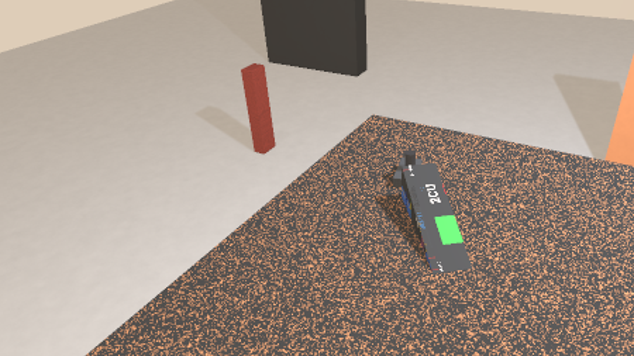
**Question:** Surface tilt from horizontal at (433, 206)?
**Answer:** about 16°

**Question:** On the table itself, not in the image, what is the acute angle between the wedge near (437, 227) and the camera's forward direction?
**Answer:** about 2°

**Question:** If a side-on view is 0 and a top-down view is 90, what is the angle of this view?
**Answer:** about 32°

